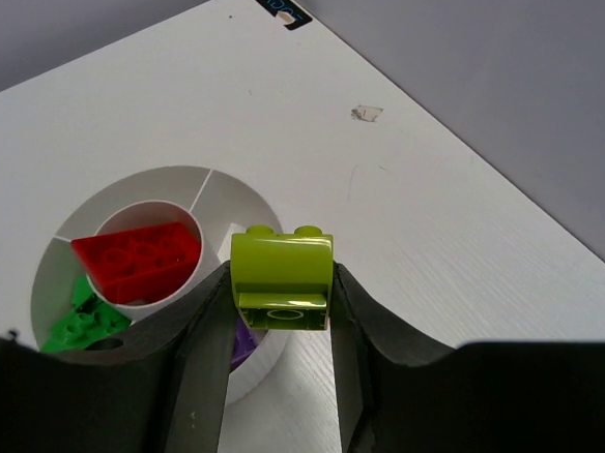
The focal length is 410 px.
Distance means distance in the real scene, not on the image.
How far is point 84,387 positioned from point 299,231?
8.8cm

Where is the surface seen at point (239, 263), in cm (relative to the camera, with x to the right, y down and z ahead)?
(-1.9, 1.1, 12.4)

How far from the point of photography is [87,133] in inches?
16.03

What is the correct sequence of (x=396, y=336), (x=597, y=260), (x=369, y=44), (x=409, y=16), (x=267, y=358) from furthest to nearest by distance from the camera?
(x=369, y=44) > (x=409, y=16) > (x=597, y=260) > (x=267, y=358) > (x=396, y=336)

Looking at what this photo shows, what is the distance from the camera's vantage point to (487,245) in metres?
0.334

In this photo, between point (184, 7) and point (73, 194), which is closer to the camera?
point (73, 194)

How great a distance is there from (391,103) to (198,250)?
28.0cm

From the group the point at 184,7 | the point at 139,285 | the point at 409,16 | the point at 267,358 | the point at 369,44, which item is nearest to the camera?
the point at 139,285

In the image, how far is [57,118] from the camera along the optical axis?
1.377ft

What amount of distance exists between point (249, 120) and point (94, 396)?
38.4cm

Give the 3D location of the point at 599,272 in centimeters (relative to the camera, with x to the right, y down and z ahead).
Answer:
(23.6, 3.7, 31.9)

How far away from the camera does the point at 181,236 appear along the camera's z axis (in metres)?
0.225

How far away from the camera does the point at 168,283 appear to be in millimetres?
206

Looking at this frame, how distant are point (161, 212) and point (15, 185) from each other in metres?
0.248

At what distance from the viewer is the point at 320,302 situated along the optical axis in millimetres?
129

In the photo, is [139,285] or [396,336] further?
[139,285]

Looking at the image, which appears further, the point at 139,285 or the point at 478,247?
the point at 478,247

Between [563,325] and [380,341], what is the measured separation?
289mm

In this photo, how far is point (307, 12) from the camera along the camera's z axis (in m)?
0.493

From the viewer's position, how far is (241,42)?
46.9 cm

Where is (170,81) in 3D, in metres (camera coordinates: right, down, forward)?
(-0.144, -0.159, 0.441)

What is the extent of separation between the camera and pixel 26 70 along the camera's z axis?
478mm

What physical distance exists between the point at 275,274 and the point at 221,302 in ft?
0.066
